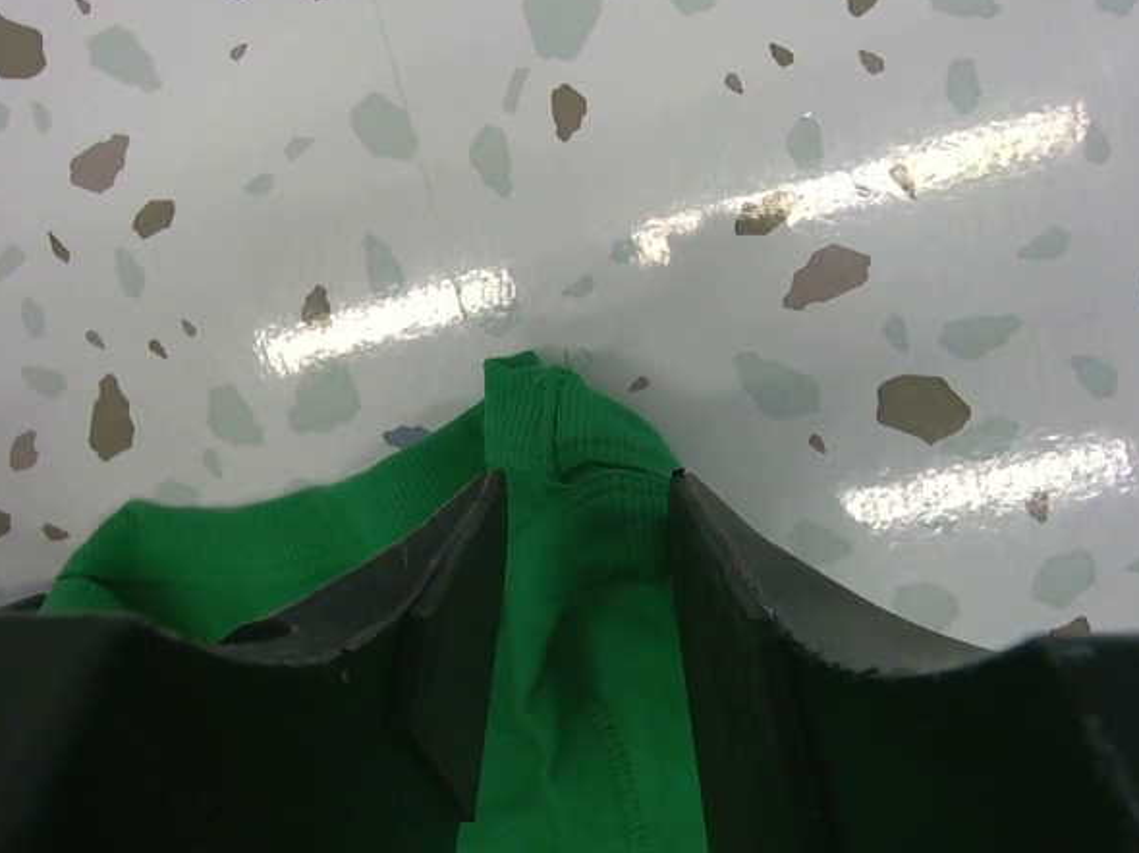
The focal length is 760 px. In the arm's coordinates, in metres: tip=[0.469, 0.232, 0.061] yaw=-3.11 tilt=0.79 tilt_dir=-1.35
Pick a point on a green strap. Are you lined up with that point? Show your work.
Green strap: at (560, 419)
Where the gripper would land if lowered straight down: (600, 476)
Error right in the image ≈ -0.010 m
Error up in the image ≈ 0.011 m
Image right, in the arm's axes = (cos(yaw), sin(yaw)) = (cos(-3.11), sin(-3.11)) = (-1.000, -0.032)
Image up, in the arm's axes = (-sin(yaw), cos(yaw)) = (0.032, -1.000)
Move = error right × image right + error up × image up = -0.010 × (-1.000, -0.032) + 0.011 × (0.032, -1.000) = (0.010, -0.011) m
New position = tip + move = (0.469, 0.232) + (0.010, -0.011) = (0.479, 0.221) m
Distance to move = √(0.010² + (-0.011)²) = 0.015 m
Lined up (within 0.02 m)? 0.015 < 0.02, so yes
